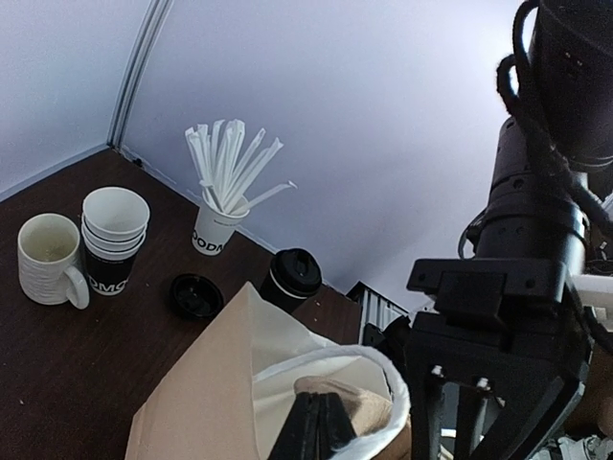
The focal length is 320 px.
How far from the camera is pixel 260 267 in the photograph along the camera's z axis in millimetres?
633

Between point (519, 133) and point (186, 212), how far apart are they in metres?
0.62

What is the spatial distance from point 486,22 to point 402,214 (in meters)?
0.43

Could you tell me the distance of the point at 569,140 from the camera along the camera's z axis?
9.3 centimetres

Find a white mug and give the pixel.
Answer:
[47,260]

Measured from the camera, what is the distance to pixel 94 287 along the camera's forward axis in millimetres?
388

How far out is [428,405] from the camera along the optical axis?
0.11m

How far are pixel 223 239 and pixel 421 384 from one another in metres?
0.50

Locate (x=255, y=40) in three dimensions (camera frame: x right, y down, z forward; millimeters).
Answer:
(-115, -384, 533)

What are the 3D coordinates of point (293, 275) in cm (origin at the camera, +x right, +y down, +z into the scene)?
(-3.2, 5.3, 47.8)

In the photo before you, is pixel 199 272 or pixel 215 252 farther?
pixel 215 252

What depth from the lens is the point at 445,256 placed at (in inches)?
27.52

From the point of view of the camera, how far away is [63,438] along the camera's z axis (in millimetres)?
236

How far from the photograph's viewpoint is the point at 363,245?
719mm

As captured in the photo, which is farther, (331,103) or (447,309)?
(331,103)

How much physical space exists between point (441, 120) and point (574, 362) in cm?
55.6

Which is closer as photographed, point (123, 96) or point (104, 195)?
point (104, 195)

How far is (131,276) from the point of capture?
0.45 m
